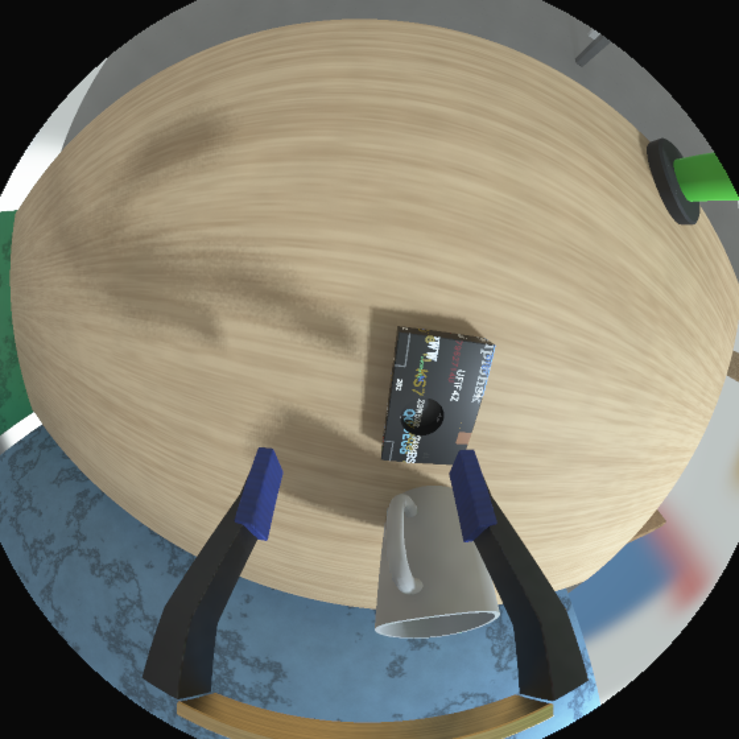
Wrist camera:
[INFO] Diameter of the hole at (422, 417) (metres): 0.025 meters
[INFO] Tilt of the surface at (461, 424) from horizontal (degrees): 0 deg
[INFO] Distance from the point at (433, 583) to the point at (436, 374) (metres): 0.119 meters
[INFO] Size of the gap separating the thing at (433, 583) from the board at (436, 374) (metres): 0.022 meters
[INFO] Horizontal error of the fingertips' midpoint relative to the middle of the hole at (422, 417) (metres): 0.029 meters
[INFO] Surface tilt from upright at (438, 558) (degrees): 1 deg
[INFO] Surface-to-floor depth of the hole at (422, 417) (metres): 0.010 meters
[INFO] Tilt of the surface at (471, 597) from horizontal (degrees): 90 deg
